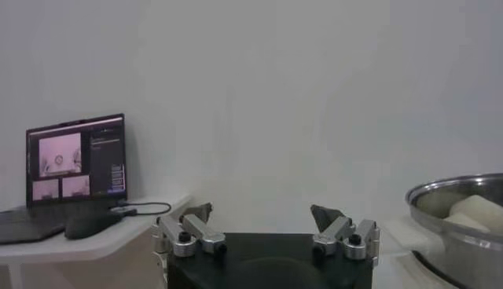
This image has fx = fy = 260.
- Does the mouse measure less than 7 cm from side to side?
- yes
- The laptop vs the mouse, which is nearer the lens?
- the mouse
